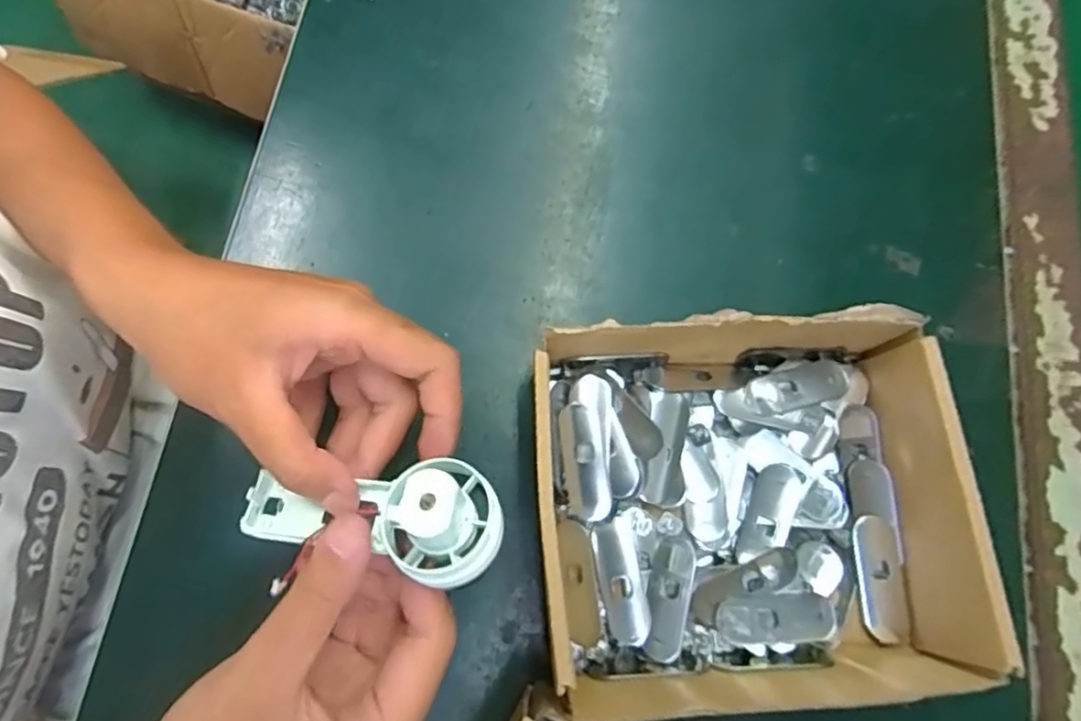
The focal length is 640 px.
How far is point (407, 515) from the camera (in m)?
0.210
